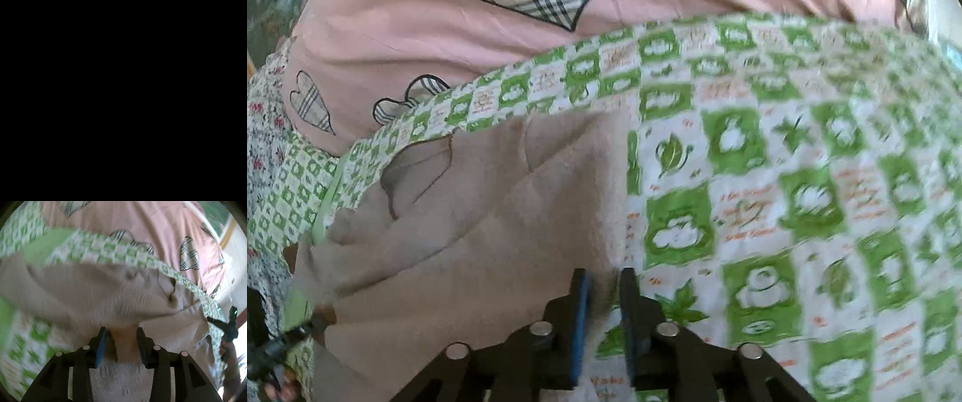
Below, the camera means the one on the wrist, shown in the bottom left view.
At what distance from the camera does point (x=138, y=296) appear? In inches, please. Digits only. 7.2
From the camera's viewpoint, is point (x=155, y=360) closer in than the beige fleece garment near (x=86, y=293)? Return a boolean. True
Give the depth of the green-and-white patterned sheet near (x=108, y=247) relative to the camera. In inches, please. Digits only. 11.1
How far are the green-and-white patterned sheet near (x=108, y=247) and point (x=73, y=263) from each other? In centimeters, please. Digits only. 15.7
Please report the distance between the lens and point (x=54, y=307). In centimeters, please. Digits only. 12.7
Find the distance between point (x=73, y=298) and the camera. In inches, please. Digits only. 5.8
